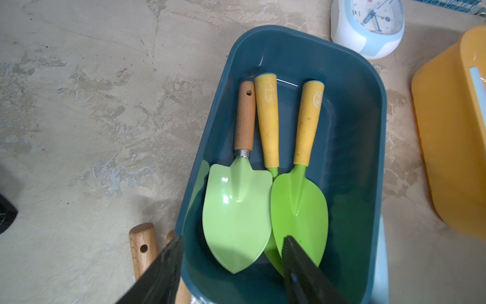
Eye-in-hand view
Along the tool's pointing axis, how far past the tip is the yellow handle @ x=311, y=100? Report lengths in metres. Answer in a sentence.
Along the gripper's pointing direction, the yellow handle @ x=311, y=100 lies ahead of the fingertips by 0.144 metres.

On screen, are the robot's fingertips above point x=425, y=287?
Yes.

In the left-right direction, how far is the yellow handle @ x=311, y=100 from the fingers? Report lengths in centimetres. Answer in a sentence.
To line the gripper up with the yellow handle @ x=311, y=100, it needs to move 9.0 centimetres right.

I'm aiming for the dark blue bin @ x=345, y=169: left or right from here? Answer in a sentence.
Horizontally, the dark blue bin @ x=345, y=169 is offset from the gripper to the right.

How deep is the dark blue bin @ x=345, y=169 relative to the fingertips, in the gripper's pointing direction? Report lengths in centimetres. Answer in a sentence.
Along where the gripper points, the separation between its tips and the dark blue bin @ x=345, y=169 is 9.5 centimetres.

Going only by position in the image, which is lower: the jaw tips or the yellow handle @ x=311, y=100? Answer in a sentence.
The jaw tips are lower in the image.

